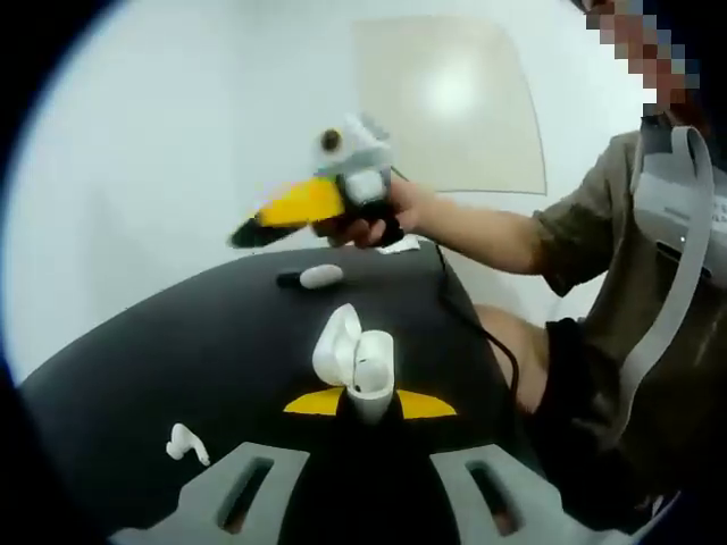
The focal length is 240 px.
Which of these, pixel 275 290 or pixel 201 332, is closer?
pixel 201 332

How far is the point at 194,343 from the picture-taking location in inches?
7.72

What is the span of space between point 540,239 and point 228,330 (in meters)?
0.410

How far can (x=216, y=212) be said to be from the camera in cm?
69.2

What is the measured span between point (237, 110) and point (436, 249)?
0.918 m

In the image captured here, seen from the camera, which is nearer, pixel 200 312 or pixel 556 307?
pixel 200 312

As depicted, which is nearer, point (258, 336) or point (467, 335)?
point (467, 335)

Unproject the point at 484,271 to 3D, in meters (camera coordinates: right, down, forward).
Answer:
(0.367, -0.028, 0.726)

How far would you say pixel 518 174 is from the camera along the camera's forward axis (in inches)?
23.82

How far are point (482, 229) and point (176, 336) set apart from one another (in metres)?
0.402

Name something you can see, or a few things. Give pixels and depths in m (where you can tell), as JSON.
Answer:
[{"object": "black cable", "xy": [477, 329]}, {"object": "person", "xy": [636, 284]}, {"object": "white charging case", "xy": [366, 366], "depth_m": 0.110}, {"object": "black table", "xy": [170, 341], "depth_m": 0.200}, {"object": "pale board", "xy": [449, 102], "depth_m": 0.574}]

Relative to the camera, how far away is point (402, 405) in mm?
89

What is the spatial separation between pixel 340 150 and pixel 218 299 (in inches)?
11.66

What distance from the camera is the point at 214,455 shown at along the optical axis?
0.078 metres

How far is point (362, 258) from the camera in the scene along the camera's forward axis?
50.1 cm

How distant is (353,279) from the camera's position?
0.358 metres

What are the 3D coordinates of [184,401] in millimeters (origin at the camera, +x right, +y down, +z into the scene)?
(-133, 85, 115)

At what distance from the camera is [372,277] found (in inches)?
14.11
